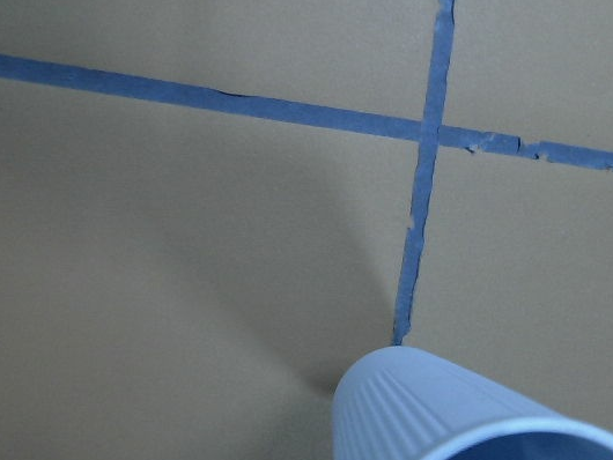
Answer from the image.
Does the surface at <418, 252> fall at a range of less than 100 mm from the camera?
no
From where this photo was taken, how far away is the surface at <545, 123>, in mm?
Close to 272 mm.
Checking: how far is the surface at <153, 58> from my camera right now, in mm?
About 245 mm.
Determine whether the surface at <141, 134> is located at a distance greater than 350 mm from the camera.
no
